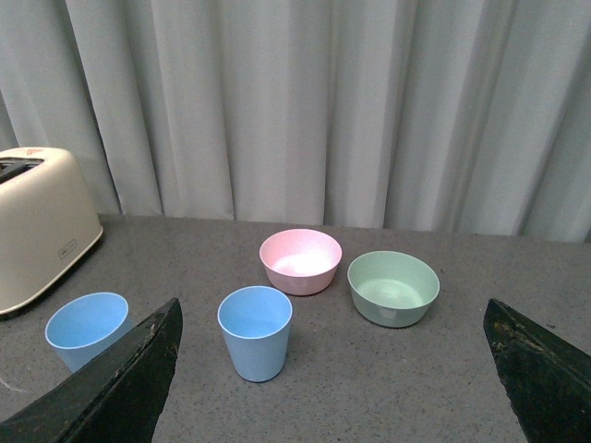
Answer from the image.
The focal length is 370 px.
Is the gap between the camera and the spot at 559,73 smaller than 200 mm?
no
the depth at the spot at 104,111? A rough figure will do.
That's 58 cm.
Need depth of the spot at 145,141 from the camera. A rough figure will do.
Estimated at 64 cm.
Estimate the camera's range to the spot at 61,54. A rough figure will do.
Depth: 57 cm.
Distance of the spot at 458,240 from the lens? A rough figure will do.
Somewhere near 65 cm.
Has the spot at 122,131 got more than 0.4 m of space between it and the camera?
yes
